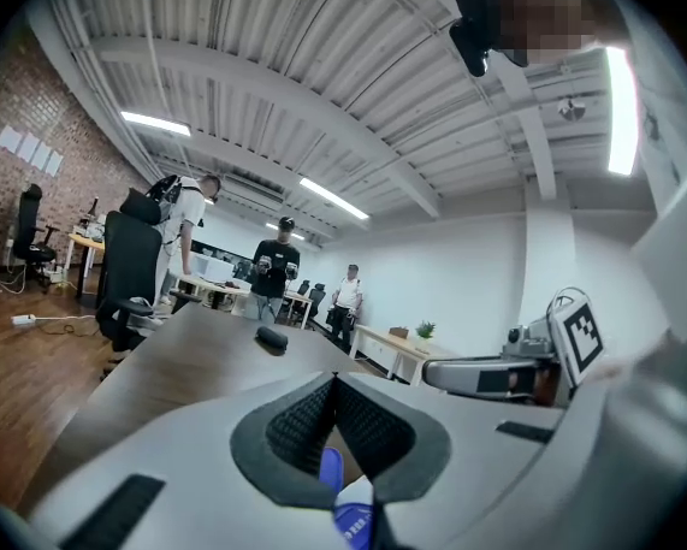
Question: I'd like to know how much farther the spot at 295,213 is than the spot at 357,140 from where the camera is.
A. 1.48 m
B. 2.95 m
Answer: B. 2.95 m

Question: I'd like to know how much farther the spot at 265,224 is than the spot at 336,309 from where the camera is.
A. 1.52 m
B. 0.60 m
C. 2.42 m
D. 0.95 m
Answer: A. 1.52 m

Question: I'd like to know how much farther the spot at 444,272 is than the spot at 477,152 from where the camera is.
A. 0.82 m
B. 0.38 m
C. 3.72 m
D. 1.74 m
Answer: A. 0.82 m

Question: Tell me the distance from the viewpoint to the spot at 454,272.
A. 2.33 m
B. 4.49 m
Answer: A. 2.33 m

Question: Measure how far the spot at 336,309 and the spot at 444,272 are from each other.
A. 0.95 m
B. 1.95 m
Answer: B. 1.95 m

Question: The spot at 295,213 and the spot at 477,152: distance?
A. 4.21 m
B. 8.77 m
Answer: A. 4.21 m

